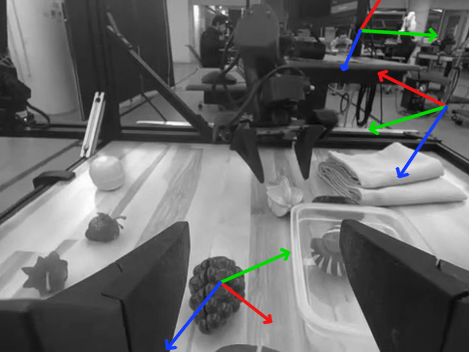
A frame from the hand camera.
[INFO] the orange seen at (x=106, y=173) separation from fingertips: 430 mm
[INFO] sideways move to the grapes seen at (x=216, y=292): left by 26 mm
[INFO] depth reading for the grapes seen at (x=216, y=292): 257 mm
